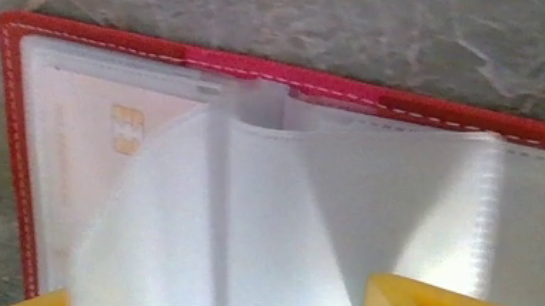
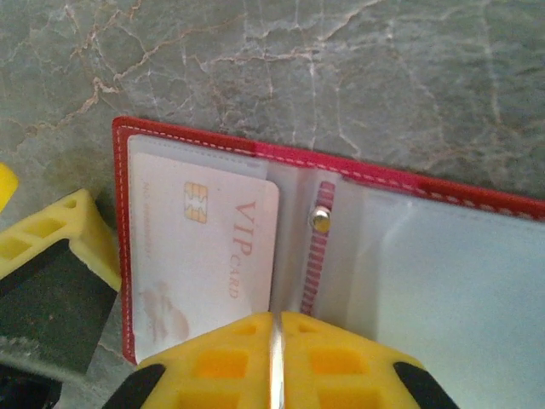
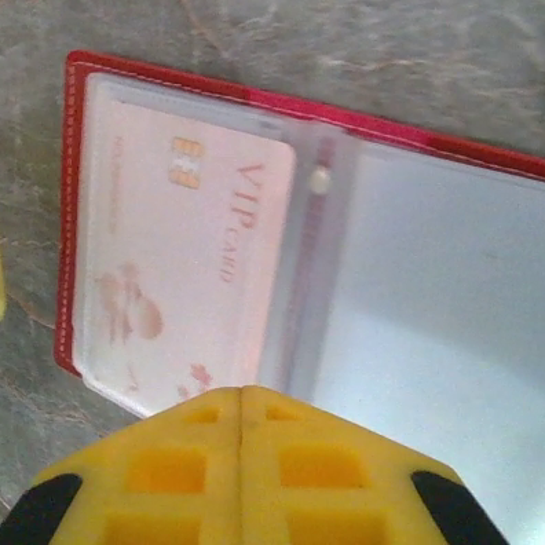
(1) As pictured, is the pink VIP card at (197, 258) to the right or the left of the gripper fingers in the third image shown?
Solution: left
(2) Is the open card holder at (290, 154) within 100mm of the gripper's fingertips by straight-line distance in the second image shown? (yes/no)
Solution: yes
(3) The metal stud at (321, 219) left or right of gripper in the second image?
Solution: right
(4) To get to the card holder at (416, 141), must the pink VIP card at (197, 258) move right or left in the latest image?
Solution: right
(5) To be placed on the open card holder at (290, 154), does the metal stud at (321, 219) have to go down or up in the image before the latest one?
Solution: up
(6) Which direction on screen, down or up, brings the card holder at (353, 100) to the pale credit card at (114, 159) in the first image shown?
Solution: down
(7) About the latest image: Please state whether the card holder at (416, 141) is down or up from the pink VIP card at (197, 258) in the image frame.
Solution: up
